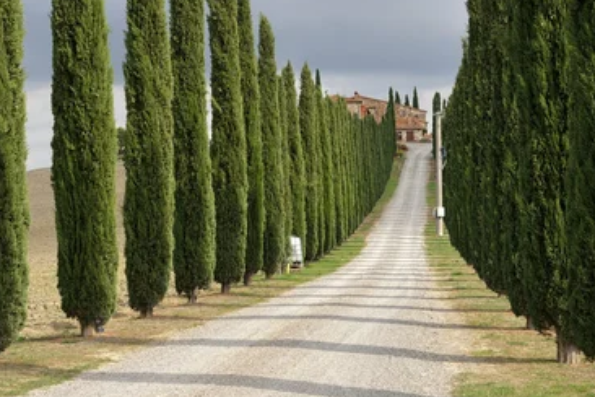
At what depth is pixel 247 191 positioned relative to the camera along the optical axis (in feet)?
95.5

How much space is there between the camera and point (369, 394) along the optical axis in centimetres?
1060

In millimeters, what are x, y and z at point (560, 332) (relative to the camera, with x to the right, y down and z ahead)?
(3778, 1930, 13200)

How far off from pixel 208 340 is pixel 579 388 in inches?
245

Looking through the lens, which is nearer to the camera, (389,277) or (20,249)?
(20,249)

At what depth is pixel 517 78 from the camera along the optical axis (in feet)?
41.0

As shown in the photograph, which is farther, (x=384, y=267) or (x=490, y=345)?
(x=384, y=267)

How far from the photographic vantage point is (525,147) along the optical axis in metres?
12.7

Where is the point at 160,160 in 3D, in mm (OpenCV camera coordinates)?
(-3091, -857, 19652)

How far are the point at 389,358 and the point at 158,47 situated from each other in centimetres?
983

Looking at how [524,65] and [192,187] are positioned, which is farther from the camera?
[192,187]

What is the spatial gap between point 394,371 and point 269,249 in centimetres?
1953

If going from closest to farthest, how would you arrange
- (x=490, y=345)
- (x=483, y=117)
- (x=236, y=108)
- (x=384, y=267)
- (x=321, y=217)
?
(x=490, y=345), (x=483, y=117), (x=236, y=108), (x=384, y=267), (x=321, y=217)

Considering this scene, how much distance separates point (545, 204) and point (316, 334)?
518cm

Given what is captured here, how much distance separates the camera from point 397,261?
41156 millimetres

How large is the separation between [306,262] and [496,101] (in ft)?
85.3

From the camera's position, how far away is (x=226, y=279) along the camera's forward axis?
25.8m

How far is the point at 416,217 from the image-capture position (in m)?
76.1

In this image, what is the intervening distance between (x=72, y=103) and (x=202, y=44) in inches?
336

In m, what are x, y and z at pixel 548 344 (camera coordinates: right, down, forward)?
(4.19, 2.43, 15.30)

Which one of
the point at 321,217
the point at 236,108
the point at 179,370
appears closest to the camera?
the point at 179,370

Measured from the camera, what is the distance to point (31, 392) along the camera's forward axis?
416 inches

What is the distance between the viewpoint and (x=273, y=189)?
105 feet
